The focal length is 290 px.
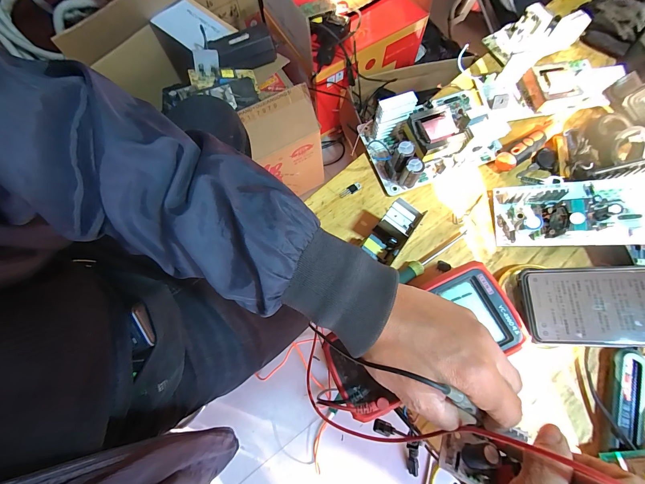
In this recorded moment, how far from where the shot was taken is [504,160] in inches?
14.07

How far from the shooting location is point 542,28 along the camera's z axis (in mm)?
412

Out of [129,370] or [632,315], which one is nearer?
[632,315]

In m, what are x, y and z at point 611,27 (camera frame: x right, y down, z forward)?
(0.410, -0.304, 0.416)

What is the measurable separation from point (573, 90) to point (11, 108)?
535mm

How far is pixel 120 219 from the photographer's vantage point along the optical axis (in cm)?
19.8

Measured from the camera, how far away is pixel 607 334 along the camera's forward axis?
284 millimetres

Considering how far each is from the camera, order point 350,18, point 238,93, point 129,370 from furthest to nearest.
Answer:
point 350,18, point 238,93, point 129,370

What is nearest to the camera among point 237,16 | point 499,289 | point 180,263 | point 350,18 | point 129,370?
point 180,263

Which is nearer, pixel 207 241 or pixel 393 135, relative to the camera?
pixel 207 241

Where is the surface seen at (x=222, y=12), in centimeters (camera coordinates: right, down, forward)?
(-32.1, -73.9, 94.4)

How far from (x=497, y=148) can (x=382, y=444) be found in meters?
0.768

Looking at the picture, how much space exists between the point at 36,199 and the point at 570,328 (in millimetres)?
449

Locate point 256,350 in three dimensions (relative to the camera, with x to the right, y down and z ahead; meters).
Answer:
(-0.126, 0.206, 0.558)

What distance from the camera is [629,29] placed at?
16.23 inches

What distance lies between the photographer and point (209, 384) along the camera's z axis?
1.647 feet

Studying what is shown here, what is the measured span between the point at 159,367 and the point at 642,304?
1.777ft

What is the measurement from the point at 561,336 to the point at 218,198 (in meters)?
0.346

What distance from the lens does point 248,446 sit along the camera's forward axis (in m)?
0.773

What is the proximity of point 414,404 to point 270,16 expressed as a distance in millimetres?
969

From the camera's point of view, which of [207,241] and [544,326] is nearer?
[207,241]

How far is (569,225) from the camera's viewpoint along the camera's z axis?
0.295 meters

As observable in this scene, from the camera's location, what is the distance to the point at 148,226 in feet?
0.689
